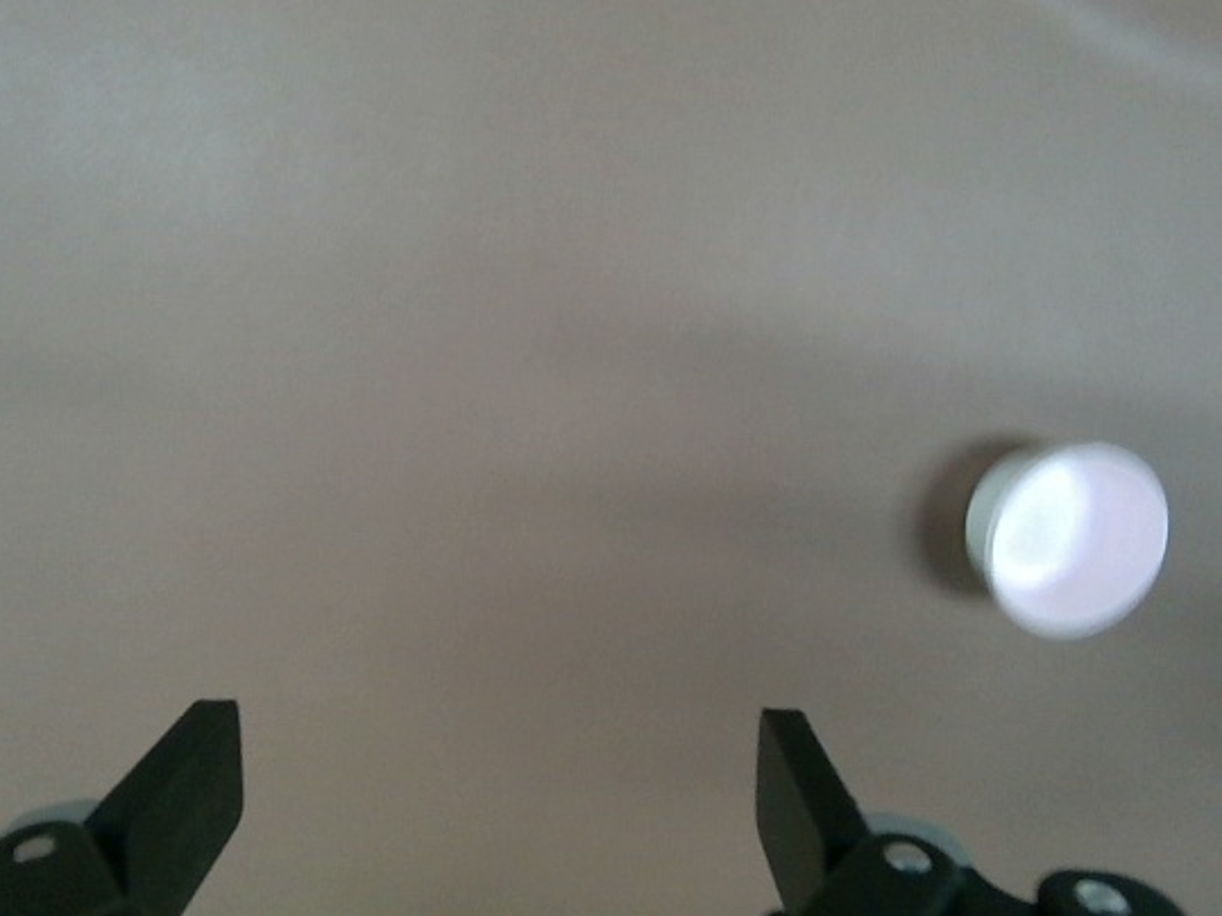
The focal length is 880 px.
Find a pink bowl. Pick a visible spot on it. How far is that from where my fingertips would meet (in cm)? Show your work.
Where the fingertips would meet: at (500, 759), depth ≈ 16.4 cm
Pink bowl: at (1068, 531), depth ≈ 58.2 cm
Forward = object depth - fingertip depth = 58.2 - 16.4 = 41.8 cm
Right of the fingertips ≈ 35.3 cm
Down from the fingertips ≈ 0.8 cm
Total distance = √(forward² + right² + down²) = √(41.8² + 35.3² + 0.8²) = 54.7 cm
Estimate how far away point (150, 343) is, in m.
0.520
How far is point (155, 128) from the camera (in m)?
0.497
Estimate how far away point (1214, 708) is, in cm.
63.7
